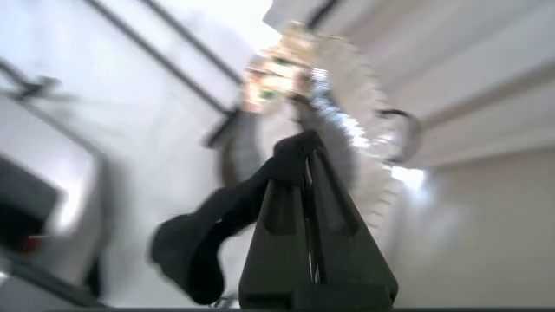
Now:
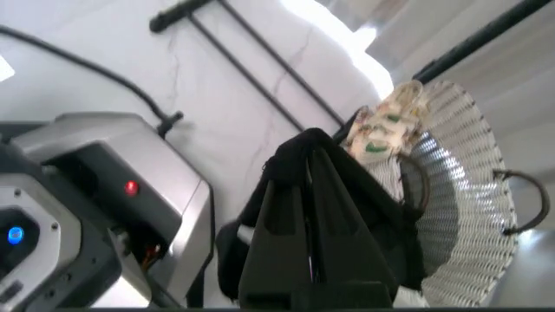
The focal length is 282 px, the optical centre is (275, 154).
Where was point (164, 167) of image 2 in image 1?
[34, 139]
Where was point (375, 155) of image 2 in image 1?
[271, 102]
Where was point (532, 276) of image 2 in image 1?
[419, 208]
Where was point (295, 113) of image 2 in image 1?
[197, 80]
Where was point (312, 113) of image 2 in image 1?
[216, 80]
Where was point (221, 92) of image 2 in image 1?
[108, 60]
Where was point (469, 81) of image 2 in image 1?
[356, 41]
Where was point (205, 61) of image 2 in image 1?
[82, 25]
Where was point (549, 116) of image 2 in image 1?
[417, 67]
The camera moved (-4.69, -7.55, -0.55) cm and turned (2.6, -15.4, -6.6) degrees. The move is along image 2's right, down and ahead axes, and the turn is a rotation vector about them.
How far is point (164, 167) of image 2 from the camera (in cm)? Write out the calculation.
In image 1: (34, 139)
Lens distortion: small
With the camera's turn undone = (34, 139) rotated by (-2.6, 15.4, 6.6) degrees = (145, 134)
Shift in y = 134 − 167 = -33 px
Pixels from centre = 134 − 154 = -20 px
Depth = (focal length × move down − pixels from centre × move ahead) ÷ shift = (282 × (-7.55) − (-20) × (-0.55)) ÷ (-33) = (-2129.1 − 11) ÷ (-33) = -2140.1 ÷ (-33) = 64.9 cm
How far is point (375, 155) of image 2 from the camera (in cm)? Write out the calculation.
In image 1: (271, 102)
Lens distortion: small
With the camera's turn undone = (271, 102) rotated by (-2.6, 15.4, 6.6) degrees = (354, 118)
Shift in y = 118 − 155 = -37 px
Pixels from centre = 118 − 154 = -36 px
Depth = (focal length × move down − pixels from centre × move ahead) ÷ shift = (282 × (-7.55) − (-36) × (-0.55)) ÷ (-37) = (-2129.1 − 19.8) ÷ (-37) = -2148.9 ÷ (-37) = 58.1 cm
